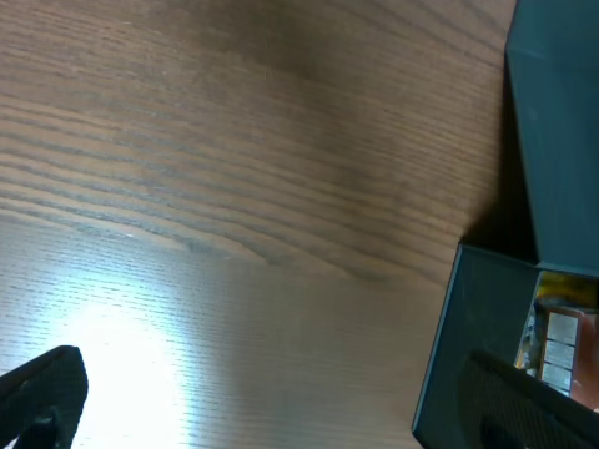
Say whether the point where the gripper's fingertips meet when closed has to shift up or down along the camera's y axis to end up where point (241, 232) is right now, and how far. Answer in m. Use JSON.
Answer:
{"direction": "up", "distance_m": 0.028}

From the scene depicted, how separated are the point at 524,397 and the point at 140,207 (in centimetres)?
26.0

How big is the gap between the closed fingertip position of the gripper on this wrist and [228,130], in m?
0.224

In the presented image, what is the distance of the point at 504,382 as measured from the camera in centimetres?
7.9

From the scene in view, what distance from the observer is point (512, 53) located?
343 millimetres

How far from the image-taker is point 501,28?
1.111 ft

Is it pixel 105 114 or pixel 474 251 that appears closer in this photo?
pixel 105 114

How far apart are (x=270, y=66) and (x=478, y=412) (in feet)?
0.856

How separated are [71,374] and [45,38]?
24.8cm

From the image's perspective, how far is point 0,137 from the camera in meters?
0.247

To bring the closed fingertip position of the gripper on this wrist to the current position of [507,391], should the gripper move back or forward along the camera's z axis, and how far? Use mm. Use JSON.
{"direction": "back", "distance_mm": 17}

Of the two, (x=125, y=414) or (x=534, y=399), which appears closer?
(x=534, y=399)

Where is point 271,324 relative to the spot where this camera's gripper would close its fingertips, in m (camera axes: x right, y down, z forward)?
(-0.014, 0.046, 0.228)

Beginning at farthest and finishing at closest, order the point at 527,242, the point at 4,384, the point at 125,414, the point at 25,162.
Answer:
the point at 527,242, the point at 125,414, the point at 25,162, the point at 4,384

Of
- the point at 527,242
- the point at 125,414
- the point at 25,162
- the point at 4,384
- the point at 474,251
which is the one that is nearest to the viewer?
the point at 4,384

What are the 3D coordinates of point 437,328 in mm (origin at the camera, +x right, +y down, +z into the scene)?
(121, 92, 368)

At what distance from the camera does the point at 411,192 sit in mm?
339

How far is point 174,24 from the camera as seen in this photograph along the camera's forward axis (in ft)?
0.877

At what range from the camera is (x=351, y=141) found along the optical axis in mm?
317

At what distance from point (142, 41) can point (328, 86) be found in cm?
13.5

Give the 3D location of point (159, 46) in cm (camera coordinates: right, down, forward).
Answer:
(-9.5, -12.0, 26.7)

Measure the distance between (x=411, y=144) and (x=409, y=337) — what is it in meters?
0.166

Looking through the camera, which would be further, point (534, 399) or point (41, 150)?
point (41, 150)

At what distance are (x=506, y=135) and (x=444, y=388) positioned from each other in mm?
221

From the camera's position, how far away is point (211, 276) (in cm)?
30.2

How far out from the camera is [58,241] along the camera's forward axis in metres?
0.267

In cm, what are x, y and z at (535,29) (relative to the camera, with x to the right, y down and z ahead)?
(19.4, -16.1, 34.8)
